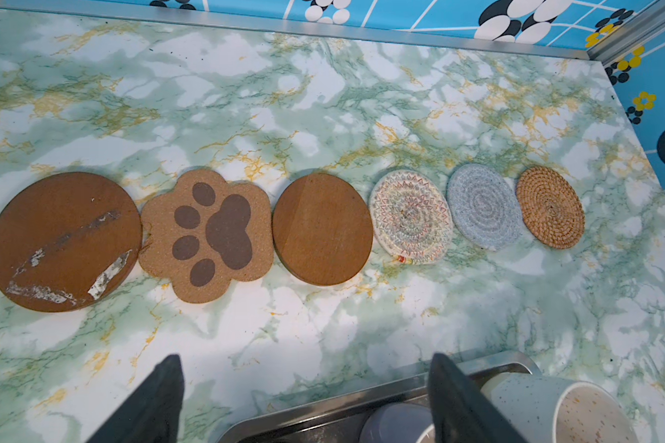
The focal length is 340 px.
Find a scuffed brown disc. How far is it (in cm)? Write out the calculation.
Pixel: (67, 232)
Edges: (28, 187), (100, 297)
Apparent size = √((100 - 28)² + (297 - 187)²) = 131 px
Actual size ≈ 11.1 cm
Depth = focal length · actual size / apparent size = 340 · 11.1 / 131 = 28.8 cm
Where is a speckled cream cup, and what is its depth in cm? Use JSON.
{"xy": [555, 411], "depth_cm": 26.1}
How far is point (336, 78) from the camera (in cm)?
43.4
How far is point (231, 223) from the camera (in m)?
0.331
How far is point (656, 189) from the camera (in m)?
0.541
